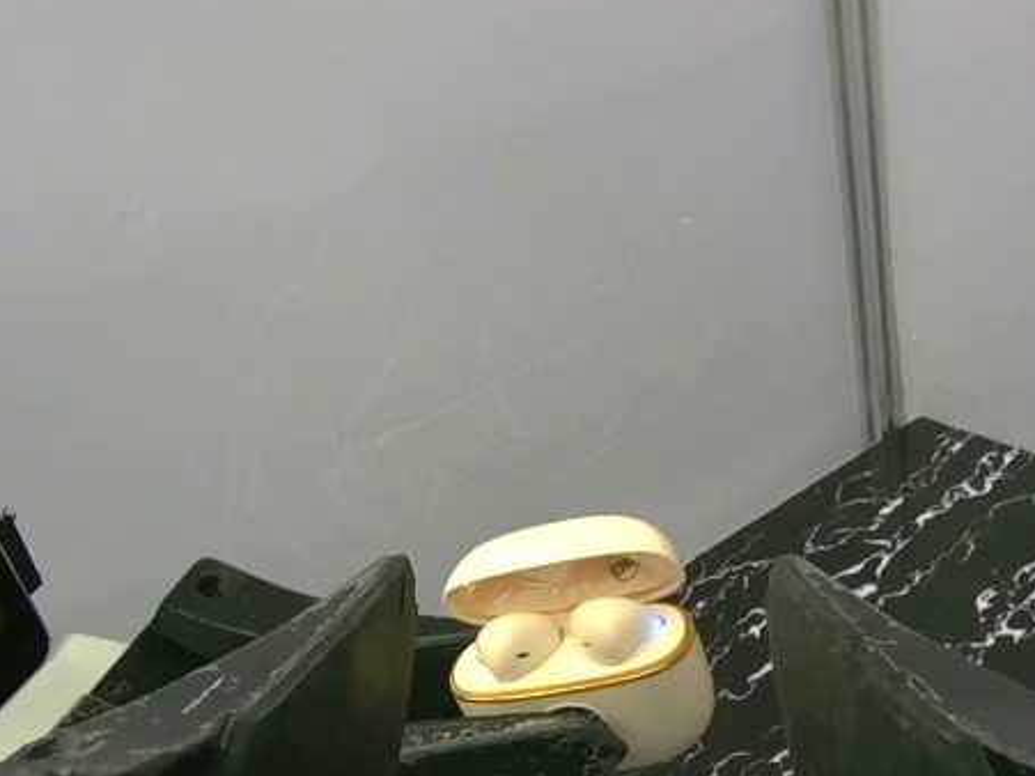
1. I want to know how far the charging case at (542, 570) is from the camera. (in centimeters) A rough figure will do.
About 18 cm from the camera.
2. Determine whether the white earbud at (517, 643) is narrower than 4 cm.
Yes.
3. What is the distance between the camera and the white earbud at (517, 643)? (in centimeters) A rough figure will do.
I'd say 18 cm.
